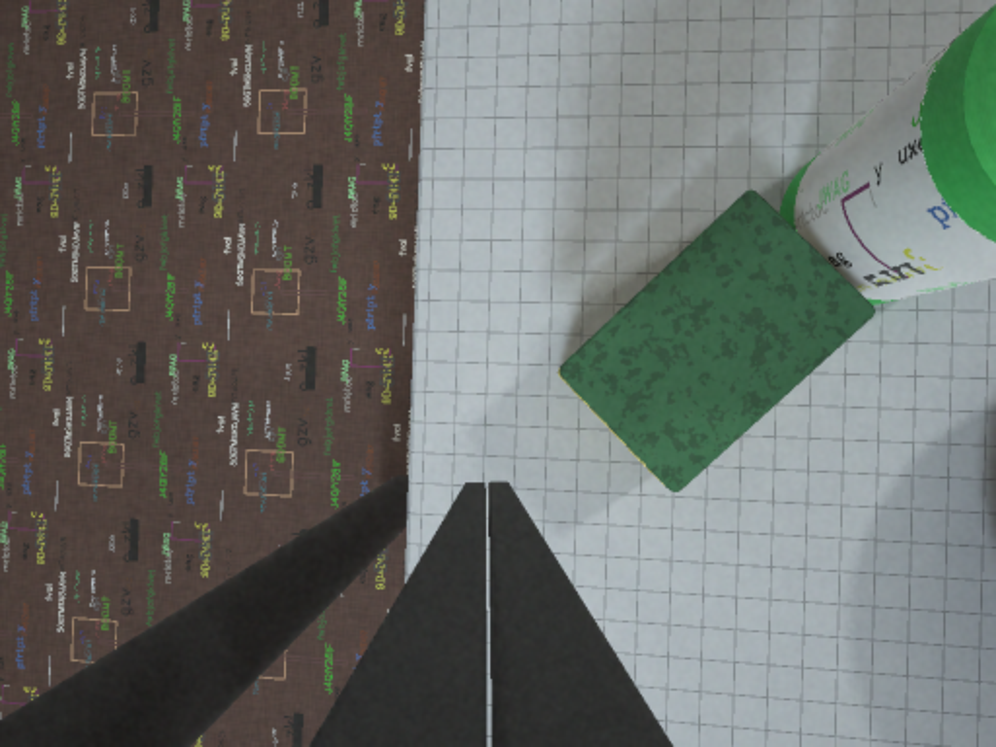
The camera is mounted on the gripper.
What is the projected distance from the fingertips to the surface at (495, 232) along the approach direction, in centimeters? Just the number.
10.9
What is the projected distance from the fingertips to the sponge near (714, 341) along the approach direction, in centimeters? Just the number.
5.0
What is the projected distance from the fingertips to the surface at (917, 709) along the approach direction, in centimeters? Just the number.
4.1
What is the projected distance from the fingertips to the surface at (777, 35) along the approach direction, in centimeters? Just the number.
11.5
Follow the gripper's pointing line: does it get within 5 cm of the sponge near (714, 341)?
No.
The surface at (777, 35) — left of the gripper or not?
No.
